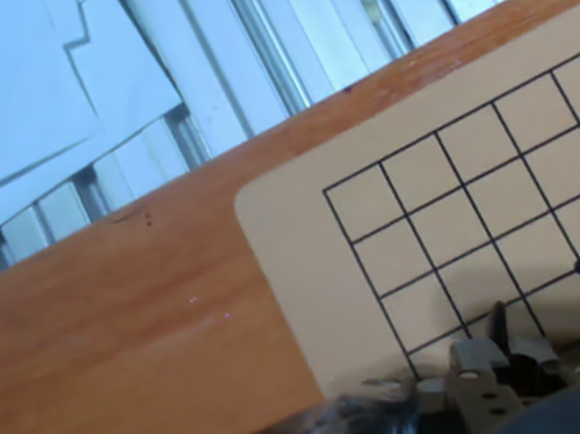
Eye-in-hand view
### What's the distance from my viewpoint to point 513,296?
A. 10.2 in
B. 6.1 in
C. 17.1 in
A

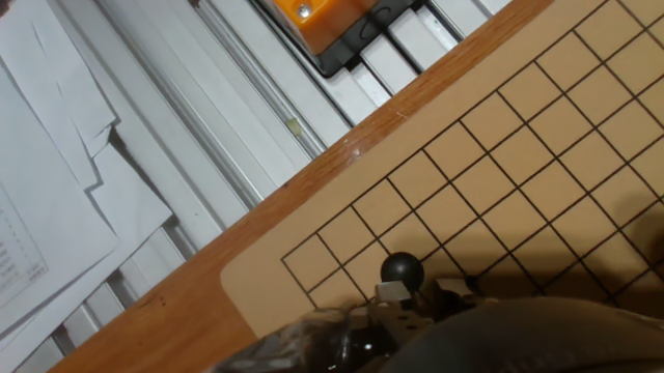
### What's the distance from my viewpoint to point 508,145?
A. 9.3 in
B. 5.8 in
A

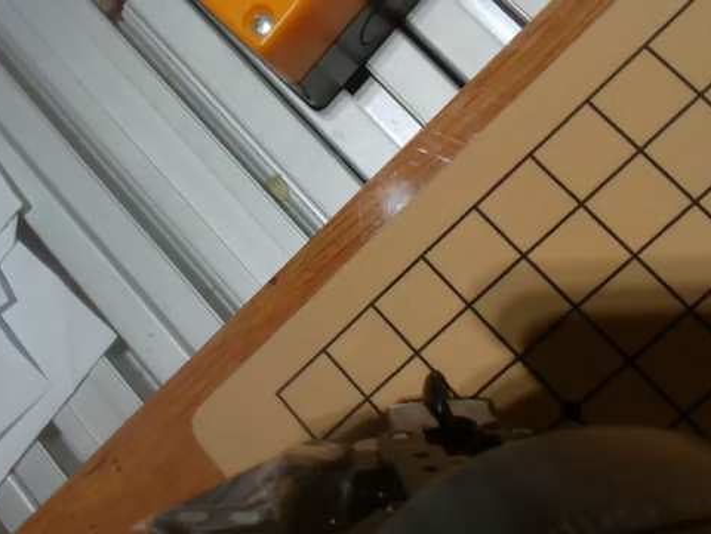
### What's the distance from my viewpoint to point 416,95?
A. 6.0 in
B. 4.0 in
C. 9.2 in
C

